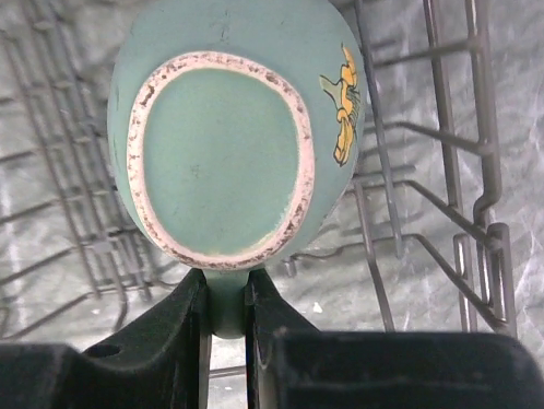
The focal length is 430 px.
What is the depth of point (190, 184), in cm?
9.7
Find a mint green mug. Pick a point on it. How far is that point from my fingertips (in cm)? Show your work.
Where the fingertips would meet: at (239, 267), depth ≈ 14.9 cm
Mint green mug: at (229, 113), depth ≈ 9.2 cm
Forward = object depth − fingertip depth = 9.2 − 14.9 = -5.7 cm
Right of the fingertips ≈ -0.1 cm
Down from the fingertips ≈ -3.9 cm
Distance = √(forward² + right² + down²) = √((-5.7)² + (-0.1)² + (-3.9)²) = 6.9 cm
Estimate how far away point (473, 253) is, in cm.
23.1
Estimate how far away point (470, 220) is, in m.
0.226
